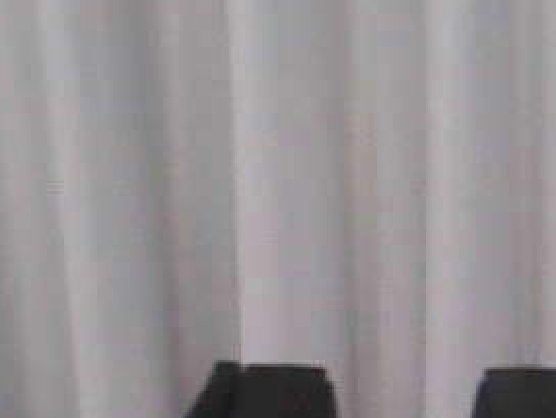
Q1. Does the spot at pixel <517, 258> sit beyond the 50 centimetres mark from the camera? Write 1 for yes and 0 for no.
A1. 1

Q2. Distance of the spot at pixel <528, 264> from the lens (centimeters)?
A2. 71.6 centimetres

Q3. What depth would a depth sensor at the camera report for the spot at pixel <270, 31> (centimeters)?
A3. 65.9 centimetres

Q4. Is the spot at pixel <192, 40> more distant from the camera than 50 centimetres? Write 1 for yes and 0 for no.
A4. 1

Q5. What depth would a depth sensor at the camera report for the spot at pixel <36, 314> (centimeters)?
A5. 76.6 centimetres

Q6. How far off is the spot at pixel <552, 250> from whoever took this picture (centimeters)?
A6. 71.4 centimetres

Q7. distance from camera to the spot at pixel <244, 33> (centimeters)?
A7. 65.9 centimetres

